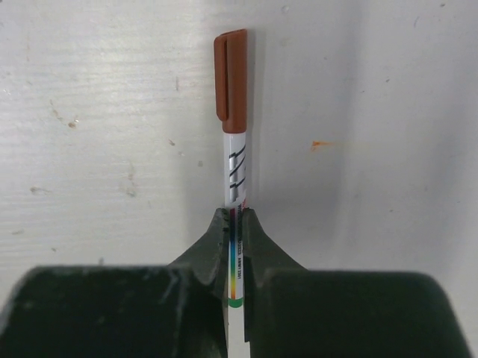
How long is the brown cap, as best you can tell? Answer in centimetres. Digits only.
4.0
what depth is the brown cap at
Answer in centimetres. Digits only.
11.6
Width across the brown cap, please. Answer in centimetres. Digits only.
1.3
